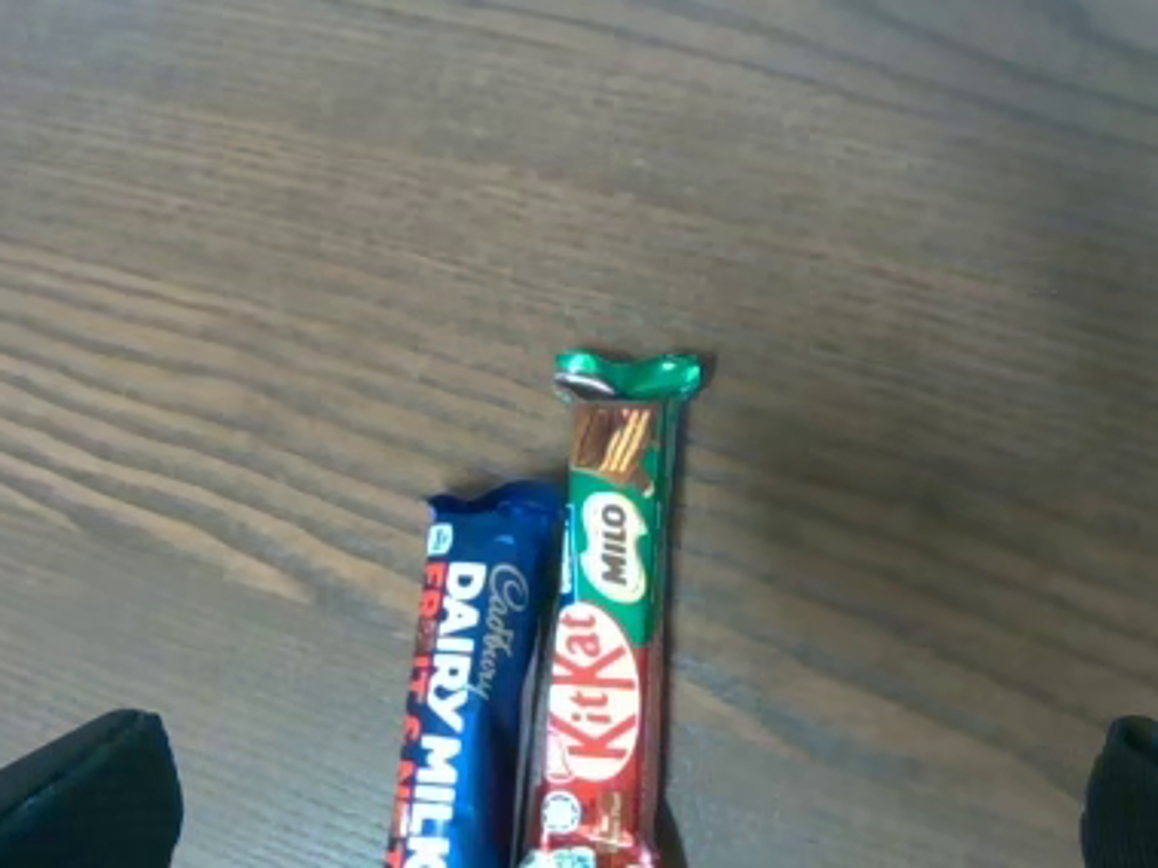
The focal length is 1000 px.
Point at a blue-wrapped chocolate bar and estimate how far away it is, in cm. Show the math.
Position in the image: (487, 548)
Endpoints: (408, 716), (526, 732)
Size in the image = √((526 − 408)² + (732 − 716)²) = 119 px
Real size ≈ 2.8 cm
Depth = focal length × real size / size in the image = 1000 × 2.8 / 119 = 23.5 cm
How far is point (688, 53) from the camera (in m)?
0.318
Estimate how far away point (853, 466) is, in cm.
26.8
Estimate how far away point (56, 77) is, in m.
0.344
